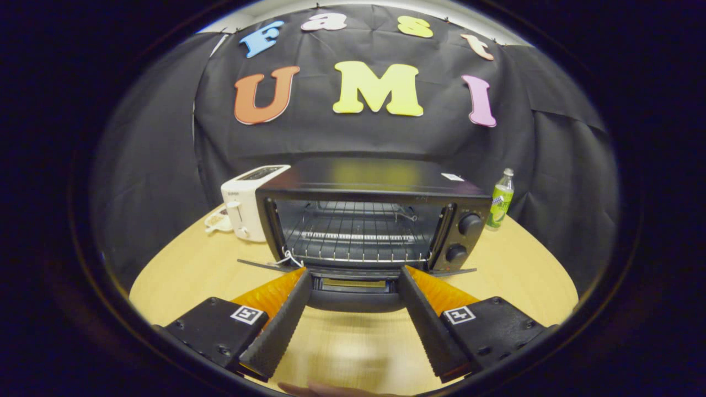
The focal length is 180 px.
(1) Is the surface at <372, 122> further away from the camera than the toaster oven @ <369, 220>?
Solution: yes
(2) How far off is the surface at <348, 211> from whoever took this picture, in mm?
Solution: 426 mm
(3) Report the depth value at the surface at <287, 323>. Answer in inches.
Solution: 2.8 in
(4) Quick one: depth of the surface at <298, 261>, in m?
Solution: 0.277 m
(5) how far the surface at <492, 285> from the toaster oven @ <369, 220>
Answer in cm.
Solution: 32.0 cm
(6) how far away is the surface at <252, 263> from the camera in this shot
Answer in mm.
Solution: 299 mm
